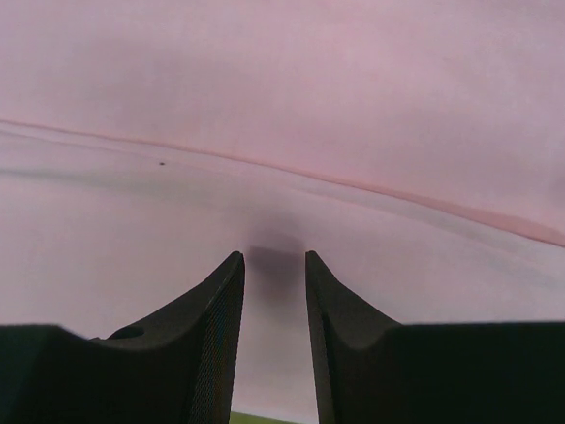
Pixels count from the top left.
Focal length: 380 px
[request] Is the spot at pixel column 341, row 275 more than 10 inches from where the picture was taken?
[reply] nope
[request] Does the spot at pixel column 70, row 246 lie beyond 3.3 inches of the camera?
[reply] yep
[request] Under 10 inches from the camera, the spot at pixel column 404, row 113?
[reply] yep
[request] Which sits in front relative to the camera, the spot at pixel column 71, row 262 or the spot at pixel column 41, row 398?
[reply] the spot at pixel column 41, row 398
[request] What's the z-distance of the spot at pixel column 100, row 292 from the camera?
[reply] approximately 6.6 inches
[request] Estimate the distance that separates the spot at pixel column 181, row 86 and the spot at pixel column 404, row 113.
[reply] approximately 3.5 inches
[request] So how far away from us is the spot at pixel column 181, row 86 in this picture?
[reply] approximately 5.9 inches
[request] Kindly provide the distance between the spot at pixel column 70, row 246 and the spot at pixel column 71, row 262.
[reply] approximately 0.3 inches
